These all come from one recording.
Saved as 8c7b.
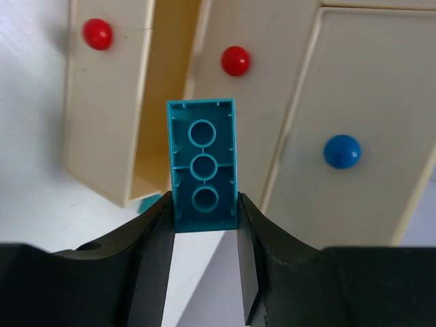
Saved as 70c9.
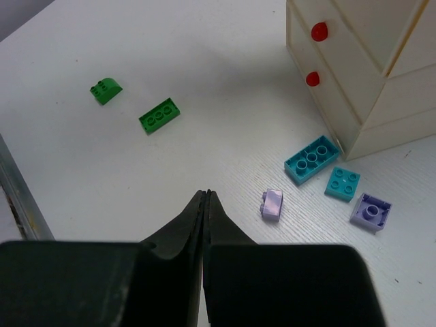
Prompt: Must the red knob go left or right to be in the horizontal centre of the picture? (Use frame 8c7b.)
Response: Right

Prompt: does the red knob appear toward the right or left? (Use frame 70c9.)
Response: Right

